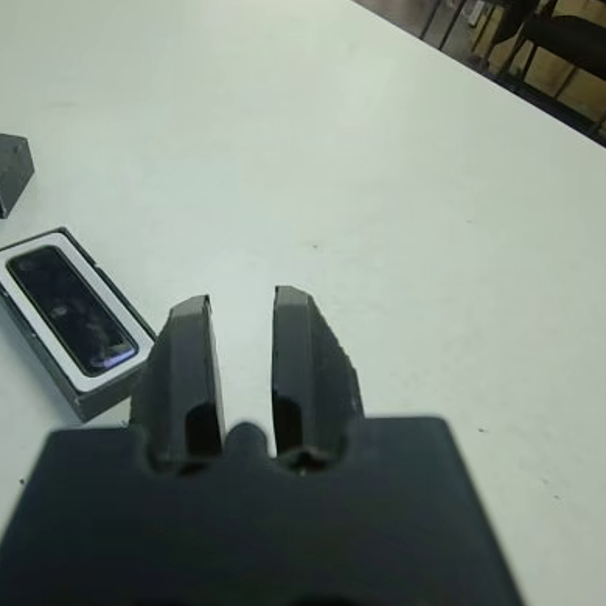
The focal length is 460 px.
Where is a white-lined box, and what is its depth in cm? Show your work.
Location: (22, 316)
Endpoints: (31, 342), (115, 286)
Size in the image = √((115 − 31)² + (342 − 286)²) = 101 px
Physical size ≈ 5.0 cm
Distance = focal length × physical size ÷ size in the image = 460 × 5.0 ÷ 101 = 22.8 cm
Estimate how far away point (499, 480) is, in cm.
24.1
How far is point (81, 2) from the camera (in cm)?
51.1
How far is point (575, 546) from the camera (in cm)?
22.6
